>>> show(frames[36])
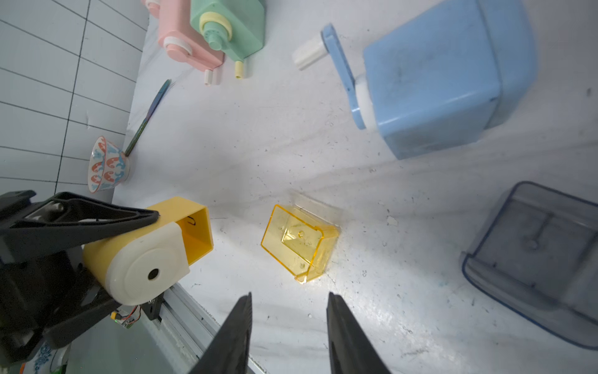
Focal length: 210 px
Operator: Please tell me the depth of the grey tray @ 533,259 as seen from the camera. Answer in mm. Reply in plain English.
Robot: That's 126 millimeters.
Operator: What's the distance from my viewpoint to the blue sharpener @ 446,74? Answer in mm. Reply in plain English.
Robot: The blue sharpener @ 446,74 sits about 94 millimeters away.
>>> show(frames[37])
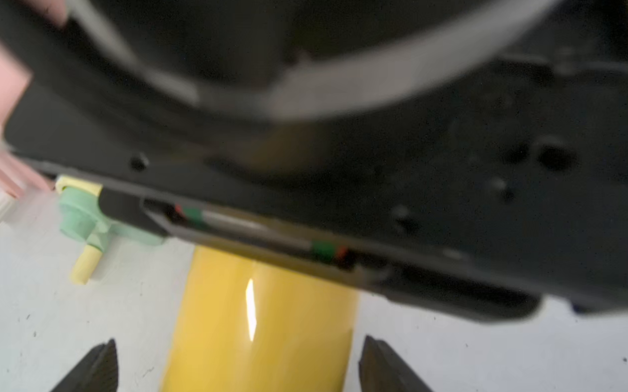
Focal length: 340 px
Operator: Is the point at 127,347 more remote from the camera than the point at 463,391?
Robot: No.
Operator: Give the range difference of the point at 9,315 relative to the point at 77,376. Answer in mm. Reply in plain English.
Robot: by 83 millimeters
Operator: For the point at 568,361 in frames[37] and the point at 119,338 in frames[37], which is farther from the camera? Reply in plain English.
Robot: The point at 568,361 in frames[37] sits farther back.
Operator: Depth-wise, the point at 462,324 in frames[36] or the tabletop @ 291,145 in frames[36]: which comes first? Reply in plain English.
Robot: The point at 462,324 in frames[36] is closest.
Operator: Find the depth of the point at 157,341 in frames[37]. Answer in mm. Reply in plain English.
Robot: Close to 175 millimeters.
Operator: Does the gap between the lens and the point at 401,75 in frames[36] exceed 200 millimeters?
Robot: No.
